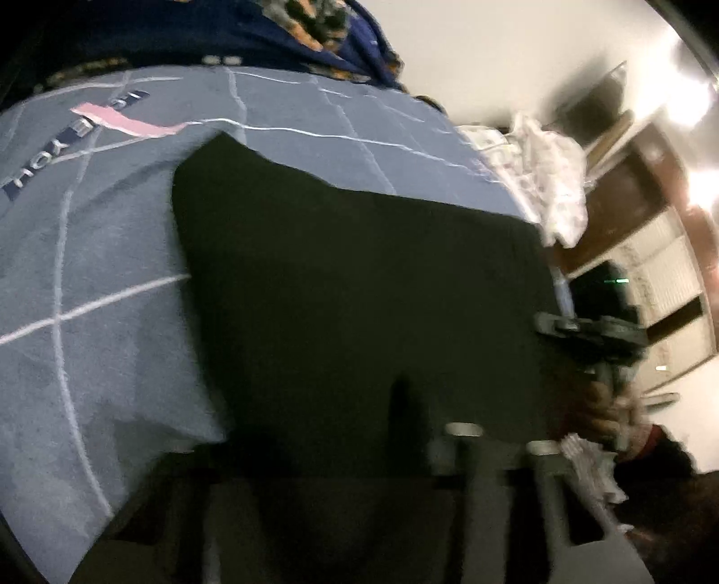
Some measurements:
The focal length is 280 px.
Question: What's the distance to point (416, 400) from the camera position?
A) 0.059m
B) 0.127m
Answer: B) 0.127m

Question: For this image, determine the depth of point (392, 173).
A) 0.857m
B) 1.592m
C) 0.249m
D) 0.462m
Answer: C) 0.249m

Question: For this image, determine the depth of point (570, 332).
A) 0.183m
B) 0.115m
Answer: A) 0.183m

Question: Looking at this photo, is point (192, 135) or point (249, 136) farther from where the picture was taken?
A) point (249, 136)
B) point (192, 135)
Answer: A) point (249, 136)

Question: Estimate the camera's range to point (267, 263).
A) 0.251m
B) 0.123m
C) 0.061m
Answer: B) 0.123m

